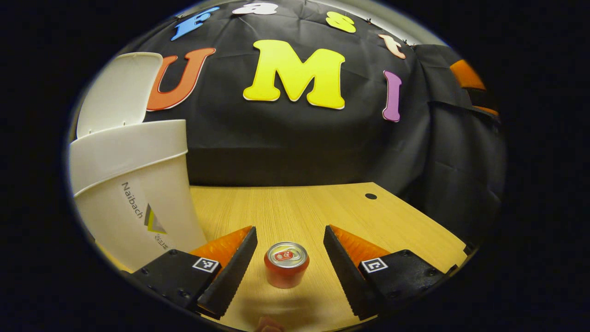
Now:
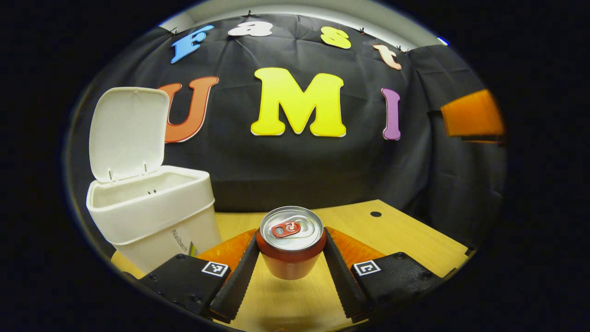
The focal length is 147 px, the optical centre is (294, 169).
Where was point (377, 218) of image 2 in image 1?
[372, 201]
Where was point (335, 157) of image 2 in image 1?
[331, 130]
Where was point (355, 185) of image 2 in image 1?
[350, 163]
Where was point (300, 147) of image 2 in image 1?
[295, 115]
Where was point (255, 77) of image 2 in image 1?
[254, 47]
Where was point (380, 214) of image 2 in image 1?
[375, 196]
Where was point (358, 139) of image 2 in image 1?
[357, 114]
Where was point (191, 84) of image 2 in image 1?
[188, 55]
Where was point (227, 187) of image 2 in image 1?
[212, 156]
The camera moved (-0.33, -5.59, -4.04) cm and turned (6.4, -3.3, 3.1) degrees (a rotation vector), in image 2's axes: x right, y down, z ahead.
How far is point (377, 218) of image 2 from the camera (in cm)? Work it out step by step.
Same point in image 1: (372, 201)
Lens distortion: too large to triangulate
Estimated depth ≈ 49.8 cm
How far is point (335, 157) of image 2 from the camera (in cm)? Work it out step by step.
Same point in image 1: (331, 130)
Lens distortion: too large to triangulate
Estimated depth ≈ 52.9 cm
